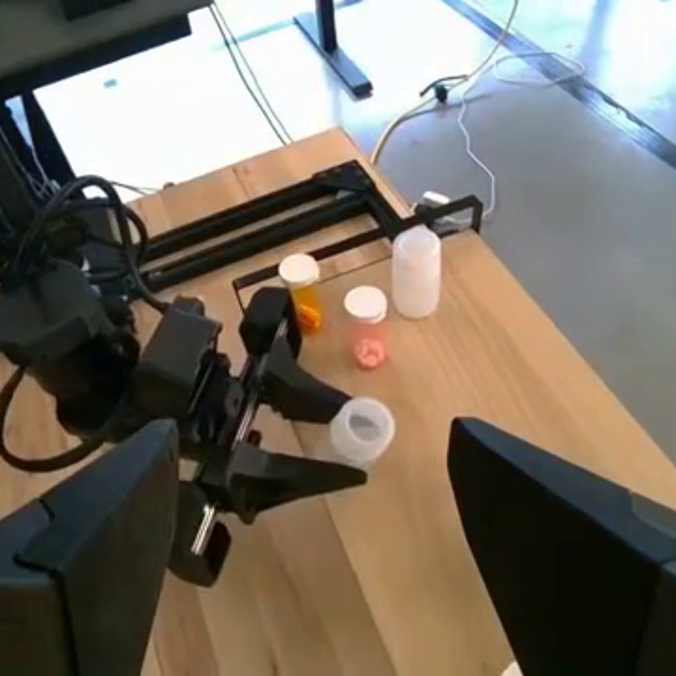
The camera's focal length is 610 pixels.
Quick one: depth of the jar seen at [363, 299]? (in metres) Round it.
~0.41 m
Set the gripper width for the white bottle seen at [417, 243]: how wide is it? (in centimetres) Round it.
~3 cm
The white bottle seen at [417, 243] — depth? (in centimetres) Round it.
~41 cm
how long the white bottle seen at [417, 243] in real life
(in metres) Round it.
~0.07 m
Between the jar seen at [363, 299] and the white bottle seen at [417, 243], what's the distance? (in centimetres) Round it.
~5 cm
